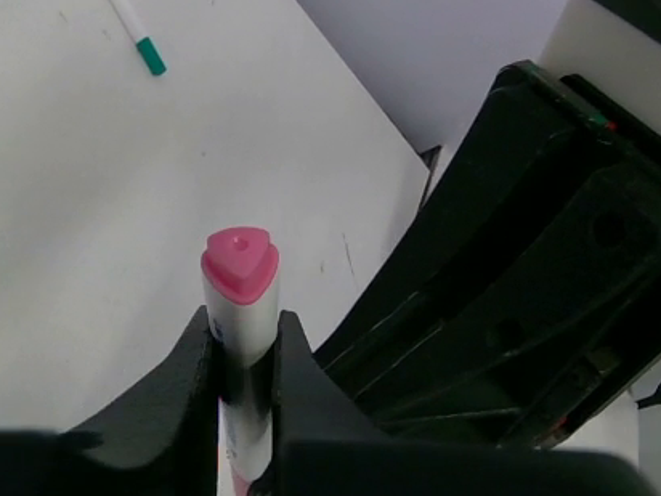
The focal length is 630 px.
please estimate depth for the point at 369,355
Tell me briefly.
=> I'd estimate 166 millimetres.
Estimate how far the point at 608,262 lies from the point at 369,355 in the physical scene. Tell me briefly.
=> approx 62 millimetres
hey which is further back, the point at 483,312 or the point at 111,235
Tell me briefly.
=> The point at 111,235 is farther.
